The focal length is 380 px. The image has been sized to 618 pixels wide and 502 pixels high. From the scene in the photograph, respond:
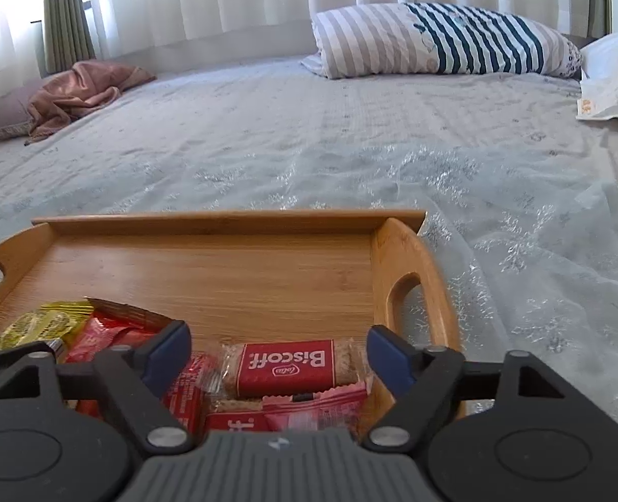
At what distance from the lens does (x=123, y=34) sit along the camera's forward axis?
1314 mm

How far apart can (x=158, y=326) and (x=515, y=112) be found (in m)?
0.709

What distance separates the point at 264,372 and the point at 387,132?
436 millimetres

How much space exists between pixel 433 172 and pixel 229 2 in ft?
4.454

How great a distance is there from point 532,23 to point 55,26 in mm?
1791

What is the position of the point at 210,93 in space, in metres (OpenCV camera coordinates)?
(-0.248, -0.403, 0.891)

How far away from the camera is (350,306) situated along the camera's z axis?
0.228 meters

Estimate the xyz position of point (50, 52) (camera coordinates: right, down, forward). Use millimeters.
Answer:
(-1039, -805, 1124)

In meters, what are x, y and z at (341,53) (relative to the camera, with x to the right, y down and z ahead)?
(0.093, -0.513, 0.897)

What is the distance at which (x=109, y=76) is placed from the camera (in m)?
1.144

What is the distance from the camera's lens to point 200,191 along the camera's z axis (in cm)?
38.9

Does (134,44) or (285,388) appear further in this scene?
(134,44)

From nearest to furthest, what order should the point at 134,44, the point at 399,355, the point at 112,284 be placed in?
the point at 399,355 → the point at 112,284 → the point at 134,44

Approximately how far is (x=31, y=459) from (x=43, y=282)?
0.935 feet

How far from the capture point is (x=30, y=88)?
946mm

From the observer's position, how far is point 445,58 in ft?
2.974

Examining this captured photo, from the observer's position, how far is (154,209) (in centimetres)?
36.2

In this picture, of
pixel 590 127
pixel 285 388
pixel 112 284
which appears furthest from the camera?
pixel 590 127

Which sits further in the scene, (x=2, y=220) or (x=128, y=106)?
(x=128, y=106)

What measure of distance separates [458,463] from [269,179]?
0.370 metres

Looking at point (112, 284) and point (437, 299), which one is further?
point (112, 284)

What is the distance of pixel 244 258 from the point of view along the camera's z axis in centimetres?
27.5

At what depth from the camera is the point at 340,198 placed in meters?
0.343
